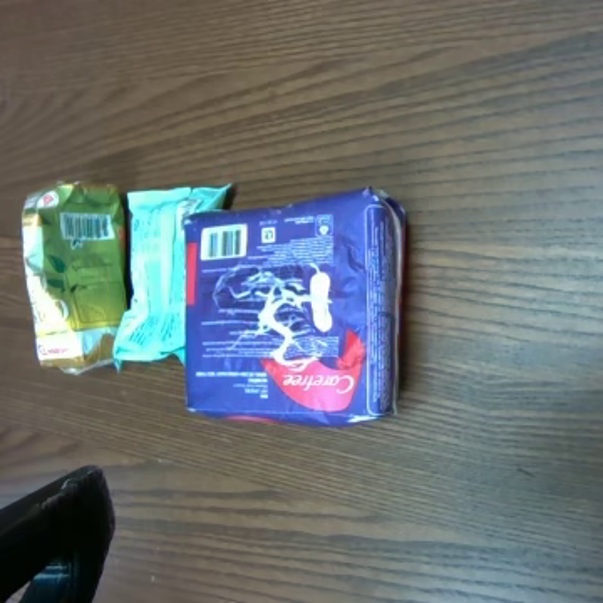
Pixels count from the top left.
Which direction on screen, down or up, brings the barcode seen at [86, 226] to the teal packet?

down

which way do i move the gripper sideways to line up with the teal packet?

left

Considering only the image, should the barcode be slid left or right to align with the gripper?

right

